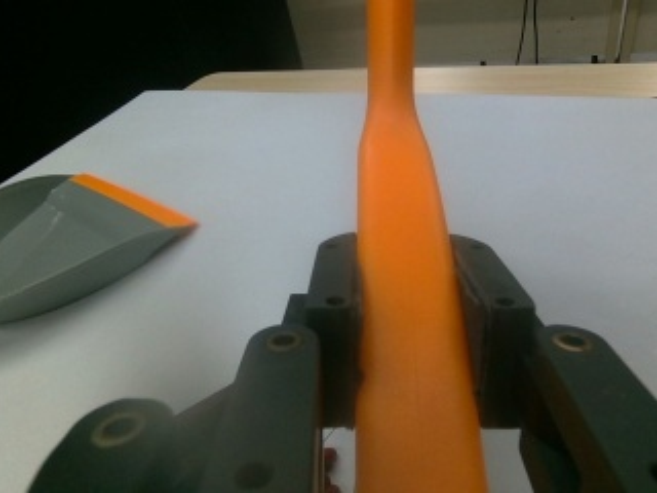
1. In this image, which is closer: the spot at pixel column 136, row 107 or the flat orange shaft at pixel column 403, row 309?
the flat orange shaft at pixel column 403, row 309
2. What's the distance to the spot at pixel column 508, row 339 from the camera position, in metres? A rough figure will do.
0.07 m
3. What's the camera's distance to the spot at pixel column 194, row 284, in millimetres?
262 mm
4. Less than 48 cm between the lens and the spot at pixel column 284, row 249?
yep
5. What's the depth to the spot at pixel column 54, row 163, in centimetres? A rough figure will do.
47 cm
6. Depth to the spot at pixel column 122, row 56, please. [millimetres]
905 mm
